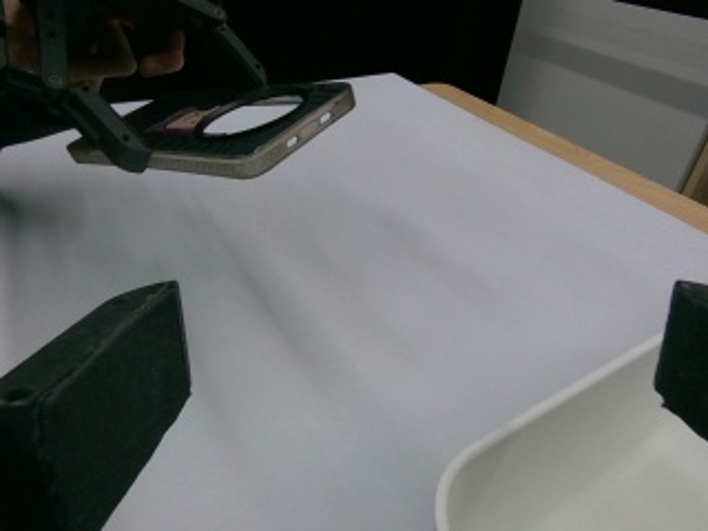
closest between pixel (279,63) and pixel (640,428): Pixel (640,428).
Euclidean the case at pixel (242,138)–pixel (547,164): 37.4 centimetres.
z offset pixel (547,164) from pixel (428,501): 28.0 centimetres.
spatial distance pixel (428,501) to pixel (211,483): 9.3 centimetres.
